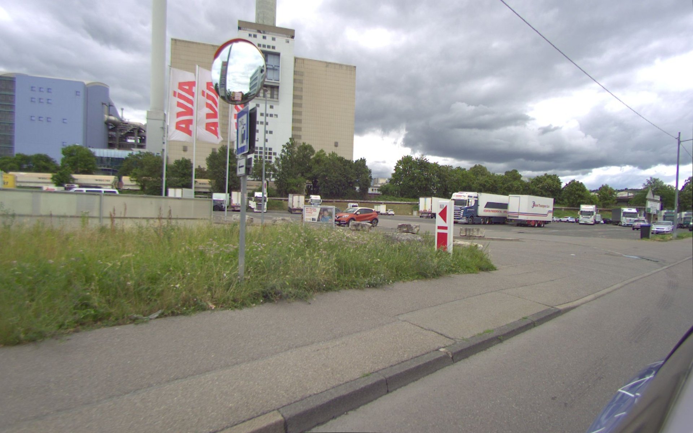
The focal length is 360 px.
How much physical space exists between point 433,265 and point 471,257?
2072 millimetres

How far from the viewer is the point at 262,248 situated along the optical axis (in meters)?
6.20

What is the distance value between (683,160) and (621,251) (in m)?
19.6

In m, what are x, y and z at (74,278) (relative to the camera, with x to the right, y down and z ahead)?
(-3.26, 0.78, 4.36)

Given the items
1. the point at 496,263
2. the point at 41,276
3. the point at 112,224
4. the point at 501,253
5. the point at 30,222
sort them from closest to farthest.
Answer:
the point at 41,276
the point at 30,222
the point at 112,224
the point at 496,263
the point at 501,253

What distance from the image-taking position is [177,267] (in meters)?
4.92

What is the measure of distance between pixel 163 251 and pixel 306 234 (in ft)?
9.41

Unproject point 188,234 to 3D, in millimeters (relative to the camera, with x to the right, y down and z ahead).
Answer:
(-3080, 436, 7214)

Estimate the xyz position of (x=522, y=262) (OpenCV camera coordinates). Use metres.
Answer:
(5.26, 1.39, 10.44)

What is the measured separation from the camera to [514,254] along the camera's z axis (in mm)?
12160

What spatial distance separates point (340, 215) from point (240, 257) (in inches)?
906

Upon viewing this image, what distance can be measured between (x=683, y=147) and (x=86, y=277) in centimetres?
3857

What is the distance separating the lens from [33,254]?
4.68 meters

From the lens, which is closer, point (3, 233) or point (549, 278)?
point (3, 233)

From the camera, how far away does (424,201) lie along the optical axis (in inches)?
2670

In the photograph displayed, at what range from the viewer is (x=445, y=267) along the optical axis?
7.07 metres

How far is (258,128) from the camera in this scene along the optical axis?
471 cm

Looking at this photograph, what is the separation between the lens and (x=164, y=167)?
2467 centimetres

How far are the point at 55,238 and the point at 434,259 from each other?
21.1 ft

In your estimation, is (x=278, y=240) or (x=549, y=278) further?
(x=549, y=278)

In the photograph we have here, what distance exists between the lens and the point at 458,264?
7.80m

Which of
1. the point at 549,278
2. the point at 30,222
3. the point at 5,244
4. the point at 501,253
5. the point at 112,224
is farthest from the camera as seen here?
the point at 501,253

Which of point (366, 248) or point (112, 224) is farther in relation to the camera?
point (112, 224)
